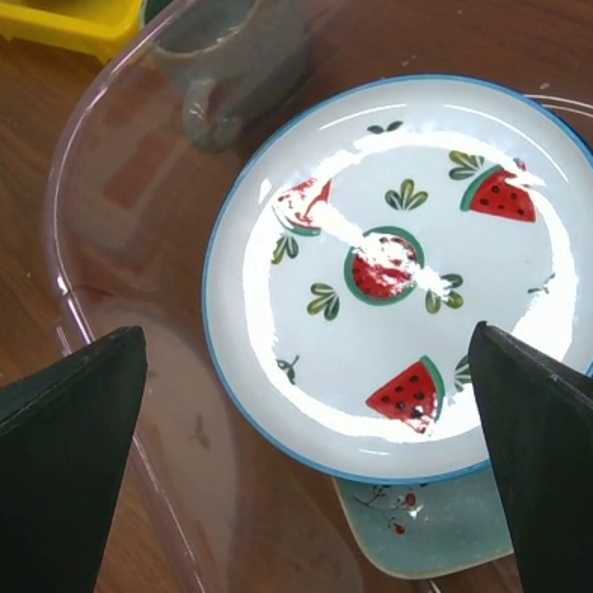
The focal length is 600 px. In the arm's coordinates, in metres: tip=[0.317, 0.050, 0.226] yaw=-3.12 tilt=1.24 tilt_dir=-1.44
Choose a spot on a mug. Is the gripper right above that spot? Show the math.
Mug: at (233, 53)
Spot straight below the gripper: (399, 404)
Gap right in the image ≈ -0.068 m
Gap up in the image ≈ 0.174 m
Image right, in the arm's axes = (cos(yaw), sin(yaw)) = (cos(-3.12), sin(-3.12)) = (-1.000, -0.022)
Image up, in the arm's axes = (-sin(yaw), cos(yaw)) = (0.022, -1.000)
Move = gap right * image right + gap up * image up = -0.068 * (-1.000, -0.022) + 0.174 * (0.022, -1.000) = (0.072, -0.173) m
Target = tip + move = (0.317, 0.050) + (0.072, -0.173) = (0.389, -0.123) m
Length of the move = sqrt(0.072^2 + (-0.173)^2) = 0.187 m
Lined up (within 0.02 m)? 0.187 >= 0.02, so no
